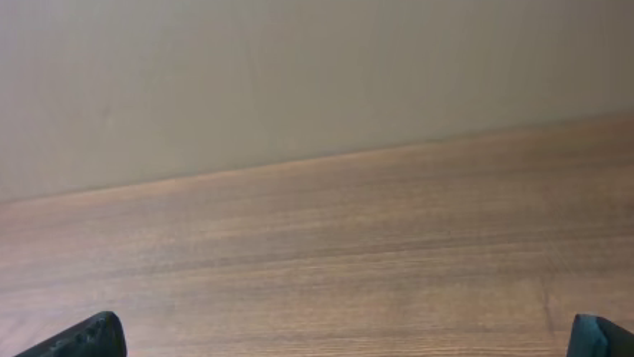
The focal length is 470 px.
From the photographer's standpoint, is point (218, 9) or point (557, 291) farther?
point (218, 9)

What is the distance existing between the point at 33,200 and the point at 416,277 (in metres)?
0.668

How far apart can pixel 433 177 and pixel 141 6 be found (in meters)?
0.426

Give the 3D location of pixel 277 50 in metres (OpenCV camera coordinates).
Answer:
(-0.049, -0.164, 0.600)

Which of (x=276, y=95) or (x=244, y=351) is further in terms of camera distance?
(x=276, y=95)

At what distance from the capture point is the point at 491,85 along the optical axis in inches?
22.43

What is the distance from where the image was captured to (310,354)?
34.1cm

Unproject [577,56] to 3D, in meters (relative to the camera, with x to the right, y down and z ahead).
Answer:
(0.316, -0.148, 0.534)

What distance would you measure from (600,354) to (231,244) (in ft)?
1.475

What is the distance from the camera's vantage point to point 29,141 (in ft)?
2.422

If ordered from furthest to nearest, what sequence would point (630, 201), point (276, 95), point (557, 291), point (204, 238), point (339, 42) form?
point (276, 95) → point (339, 42) → point (204, 238) → point (630, 201) → point (557, 291)

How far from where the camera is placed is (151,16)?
609 mm

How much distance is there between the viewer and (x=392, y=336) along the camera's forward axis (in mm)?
336

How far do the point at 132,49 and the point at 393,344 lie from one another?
20.42 inches

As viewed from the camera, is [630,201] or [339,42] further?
[339,42]

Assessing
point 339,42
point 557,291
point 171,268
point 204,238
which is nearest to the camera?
point 557,291

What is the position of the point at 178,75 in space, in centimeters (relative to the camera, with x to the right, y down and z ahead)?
(-18.5, -14.0, 64.1)

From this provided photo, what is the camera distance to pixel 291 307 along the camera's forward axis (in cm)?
39.2

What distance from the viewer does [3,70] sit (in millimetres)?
686

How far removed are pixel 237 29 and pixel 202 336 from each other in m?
0.380

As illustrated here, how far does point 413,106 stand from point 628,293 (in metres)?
0.352

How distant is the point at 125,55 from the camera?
2.104 feet

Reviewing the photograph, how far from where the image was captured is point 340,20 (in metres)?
0.567
